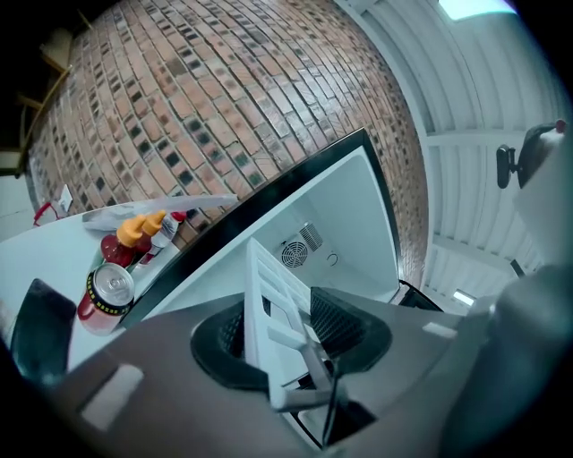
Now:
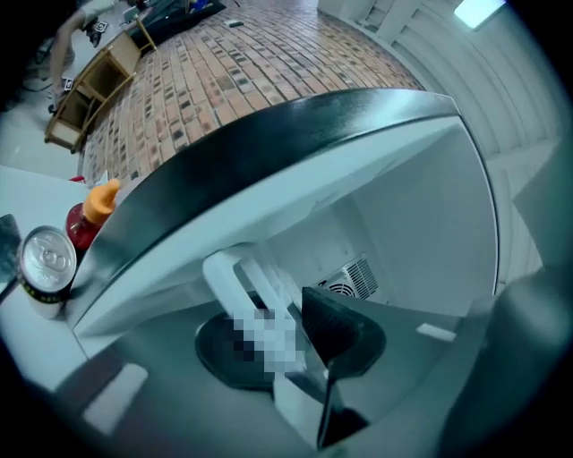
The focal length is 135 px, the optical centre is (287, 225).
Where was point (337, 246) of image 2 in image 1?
[290, 217]
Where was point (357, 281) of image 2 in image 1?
[307, 238]
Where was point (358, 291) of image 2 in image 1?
[309, 245]
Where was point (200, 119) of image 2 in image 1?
[156, 112]
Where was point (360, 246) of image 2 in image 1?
[307, 215]
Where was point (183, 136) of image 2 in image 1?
[141, 133]
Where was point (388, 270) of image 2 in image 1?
[329, 229]
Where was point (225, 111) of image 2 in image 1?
[179, 100]
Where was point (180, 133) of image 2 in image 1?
[137, 130]
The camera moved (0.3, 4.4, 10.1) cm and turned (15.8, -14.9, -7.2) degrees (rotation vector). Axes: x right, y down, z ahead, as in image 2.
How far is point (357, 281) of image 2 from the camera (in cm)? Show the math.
In image 1: (307, 238)
Lens distortion: too large to triangulate
Estimated depth ≈ 24.6 cm
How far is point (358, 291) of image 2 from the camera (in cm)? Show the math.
In image 1: (309, 245)
Lens distortion: too large to triangulate
Estimated depth ≈ 24.5 cm
